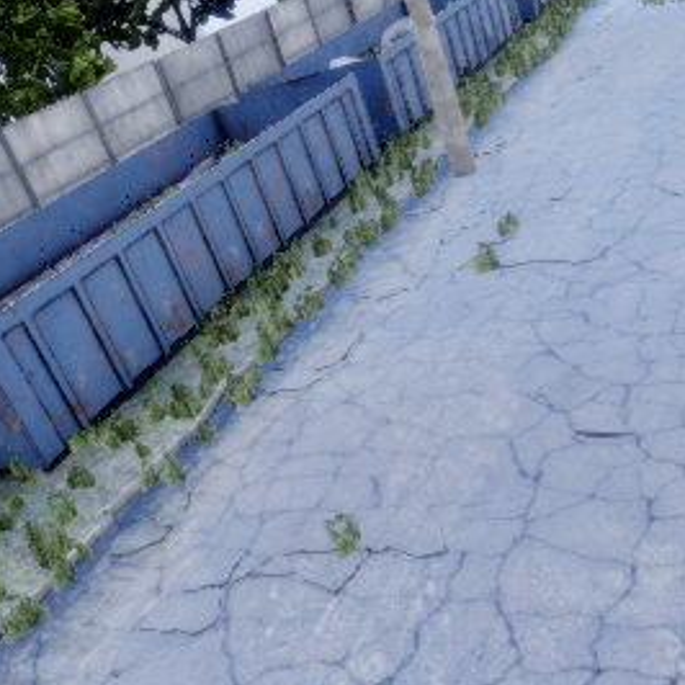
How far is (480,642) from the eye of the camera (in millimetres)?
6637

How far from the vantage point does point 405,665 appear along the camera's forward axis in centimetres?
669

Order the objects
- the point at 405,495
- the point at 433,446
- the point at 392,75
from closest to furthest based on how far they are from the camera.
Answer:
the point at 405,495, the point at 433,446, the point at 392,75

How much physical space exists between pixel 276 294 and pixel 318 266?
4.38 ft

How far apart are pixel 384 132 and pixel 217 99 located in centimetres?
760

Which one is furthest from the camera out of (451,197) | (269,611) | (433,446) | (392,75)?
(392,75)

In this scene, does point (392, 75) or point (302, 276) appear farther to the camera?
point (392, 75)

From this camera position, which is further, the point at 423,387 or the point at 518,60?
the point at 518,60

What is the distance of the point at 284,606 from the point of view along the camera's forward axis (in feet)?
25.5

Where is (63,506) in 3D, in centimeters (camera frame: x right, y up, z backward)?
(-341, -199, -1027)

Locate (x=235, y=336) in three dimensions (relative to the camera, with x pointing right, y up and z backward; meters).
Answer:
(-1.72, 0.12, -13.46)

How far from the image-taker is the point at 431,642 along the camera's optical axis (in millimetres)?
6805

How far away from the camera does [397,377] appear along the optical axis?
10.8 metres

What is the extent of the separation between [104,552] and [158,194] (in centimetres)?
1172

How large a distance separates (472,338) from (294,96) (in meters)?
11.2

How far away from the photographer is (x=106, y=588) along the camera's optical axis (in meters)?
8.93

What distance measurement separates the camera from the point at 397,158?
18.9m

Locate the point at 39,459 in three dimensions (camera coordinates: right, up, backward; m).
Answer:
(-4.09, -1.57, -11.34)

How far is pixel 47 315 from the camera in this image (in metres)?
11.6

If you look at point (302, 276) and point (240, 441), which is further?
point (302, 276)

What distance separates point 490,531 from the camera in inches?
303

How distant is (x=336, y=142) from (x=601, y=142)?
572cm

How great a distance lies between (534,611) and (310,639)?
6.47ft
